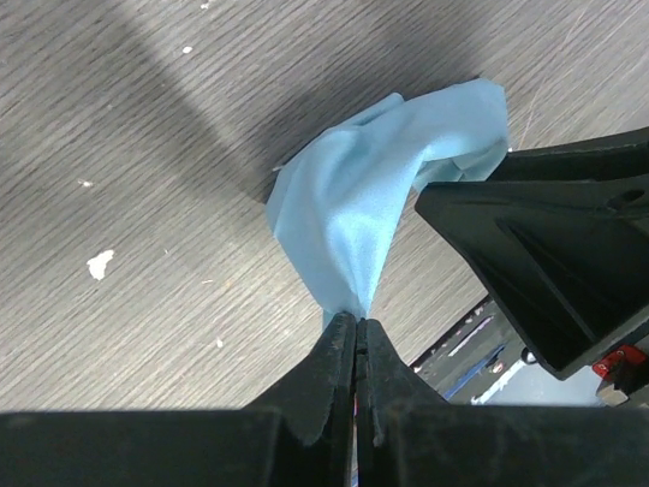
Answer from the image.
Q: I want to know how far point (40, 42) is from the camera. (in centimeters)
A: That's 12.1 cm.
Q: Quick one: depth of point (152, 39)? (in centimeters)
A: Point (152, 39) sits about 13.3 cm away.
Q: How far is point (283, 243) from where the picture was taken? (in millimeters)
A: Roughly 154 mm from the viewpoint.
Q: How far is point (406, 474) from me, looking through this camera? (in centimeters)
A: The depth is 3.1 cm.
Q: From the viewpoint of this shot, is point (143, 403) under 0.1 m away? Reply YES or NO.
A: NO.
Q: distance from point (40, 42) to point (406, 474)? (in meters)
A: 0.128 m or so.
